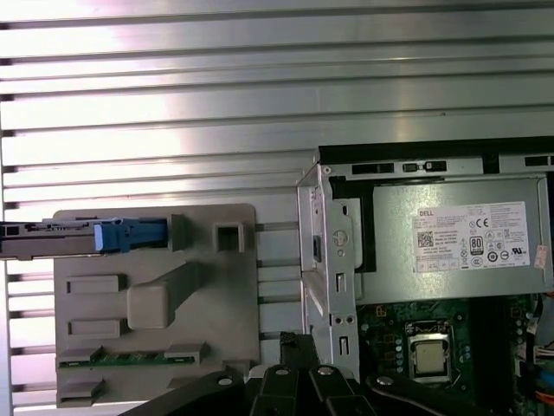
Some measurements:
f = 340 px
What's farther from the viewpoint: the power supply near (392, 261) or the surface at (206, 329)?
the surface at (206, 329)
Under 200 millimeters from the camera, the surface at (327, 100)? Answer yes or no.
no
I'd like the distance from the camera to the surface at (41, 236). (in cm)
21.9 centimeters
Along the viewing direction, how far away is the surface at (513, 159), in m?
0.214 meters
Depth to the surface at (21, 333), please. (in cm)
36.9 centimeters
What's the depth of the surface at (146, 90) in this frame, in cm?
37.7 centimeters
